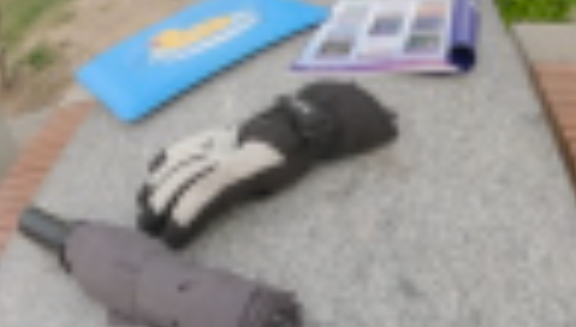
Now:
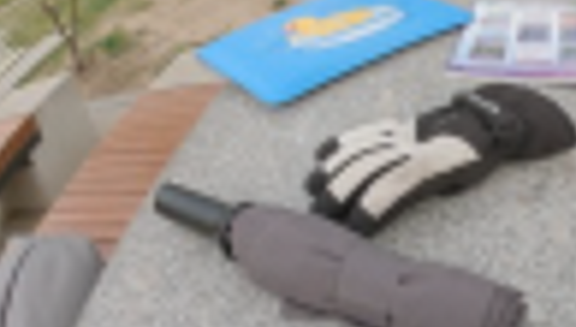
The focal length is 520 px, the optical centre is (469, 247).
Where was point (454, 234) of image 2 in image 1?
[259, 238]
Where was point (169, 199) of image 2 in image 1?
[28, 220]
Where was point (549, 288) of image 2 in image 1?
[341, 287]
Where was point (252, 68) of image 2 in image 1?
[116, 86]
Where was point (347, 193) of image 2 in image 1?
[163, 205]
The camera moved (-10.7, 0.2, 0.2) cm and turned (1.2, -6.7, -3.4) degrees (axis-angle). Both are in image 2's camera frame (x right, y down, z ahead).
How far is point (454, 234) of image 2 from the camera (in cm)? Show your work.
Same point in image 1: (259, 238)
Lens distortion: too large to triangulate
Estimated depth ~ 40.6 cm
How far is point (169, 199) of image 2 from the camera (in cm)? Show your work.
Same point in image 1: (28, 220)
Lens distortion: too large to triangulate
Estimated depth ~ 39.7 cm
